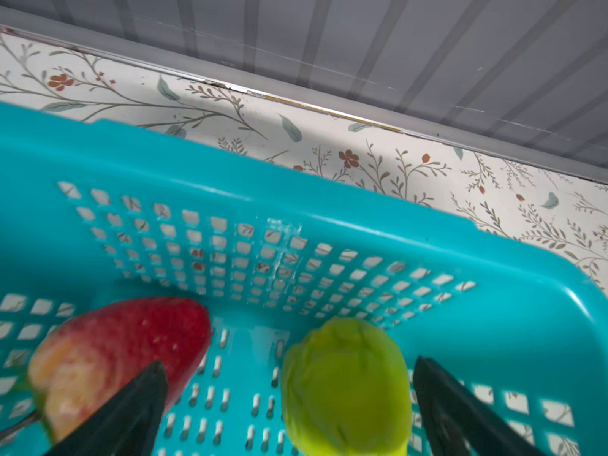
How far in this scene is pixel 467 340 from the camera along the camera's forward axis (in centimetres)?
13.3

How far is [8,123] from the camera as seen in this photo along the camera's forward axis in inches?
2.86

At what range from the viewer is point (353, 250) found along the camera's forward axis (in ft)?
0.333

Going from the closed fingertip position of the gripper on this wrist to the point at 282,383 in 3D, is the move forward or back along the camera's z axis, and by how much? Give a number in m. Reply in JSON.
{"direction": "forward", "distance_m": 0.036}

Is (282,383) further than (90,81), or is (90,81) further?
(90,81)

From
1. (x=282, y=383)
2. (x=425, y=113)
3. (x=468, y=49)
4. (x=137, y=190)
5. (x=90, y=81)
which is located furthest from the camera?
(x=425, y=113)

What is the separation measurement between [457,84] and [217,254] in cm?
27.9

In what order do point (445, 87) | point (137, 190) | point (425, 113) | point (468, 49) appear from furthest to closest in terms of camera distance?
point (425, 113) > point (445, 87) > point (468, 49) > point (137, 190)

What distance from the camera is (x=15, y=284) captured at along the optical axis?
0.351ft

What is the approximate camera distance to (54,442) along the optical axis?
9.7 cm

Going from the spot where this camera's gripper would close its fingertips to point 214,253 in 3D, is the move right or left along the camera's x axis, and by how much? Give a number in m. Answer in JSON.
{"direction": "left", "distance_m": 0.035}

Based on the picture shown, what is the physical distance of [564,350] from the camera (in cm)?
10.4

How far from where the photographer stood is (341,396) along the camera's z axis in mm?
110

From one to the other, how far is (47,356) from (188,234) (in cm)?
7.4

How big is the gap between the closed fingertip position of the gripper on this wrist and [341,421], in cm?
3.3

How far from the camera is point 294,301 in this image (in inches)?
5.85

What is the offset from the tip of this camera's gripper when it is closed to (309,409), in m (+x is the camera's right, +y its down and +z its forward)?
(0.008, 0.022, 0.016)

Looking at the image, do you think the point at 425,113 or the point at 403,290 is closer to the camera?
the point at 403,290

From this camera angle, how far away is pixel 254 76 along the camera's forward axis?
25.0 cm

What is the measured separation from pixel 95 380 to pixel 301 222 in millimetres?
102

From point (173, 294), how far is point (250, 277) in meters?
0.059

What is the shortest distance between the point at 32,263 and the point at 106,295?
0.043 metres

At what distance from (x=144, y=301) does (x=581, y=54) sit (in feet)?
1.226

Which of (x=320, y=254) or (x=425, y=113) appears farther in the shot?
(x=425, y=113)

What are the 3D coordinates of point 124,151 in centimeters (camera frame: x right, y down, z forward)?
(-5.7, -2.3, 7.9)

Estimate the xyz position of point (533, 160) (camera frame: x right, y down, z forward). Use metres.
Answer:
(0.261, -0.072, 0.305)

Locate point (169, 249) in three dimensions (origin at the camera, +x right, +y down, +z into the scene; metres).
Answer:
(-0.062, 0.009, 0.115)
